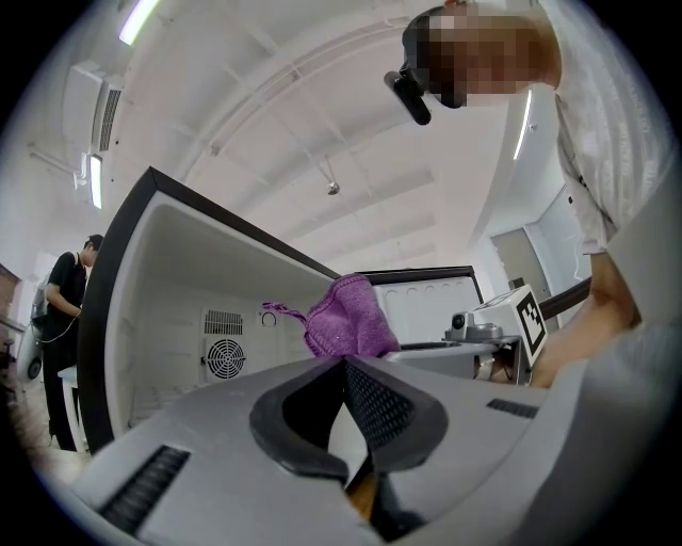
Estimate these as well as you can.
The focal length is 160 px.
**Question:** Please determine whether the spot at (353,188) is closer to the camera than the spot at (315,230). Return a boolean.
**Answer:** True

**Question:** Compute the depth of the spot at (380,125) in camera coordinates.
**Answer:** Approximately 152 cm

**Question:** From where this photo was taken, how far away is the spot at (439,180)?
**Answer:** Approximately 219 cm

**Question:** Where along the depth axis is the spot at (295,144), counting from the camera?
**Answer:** Approximately 171 cm

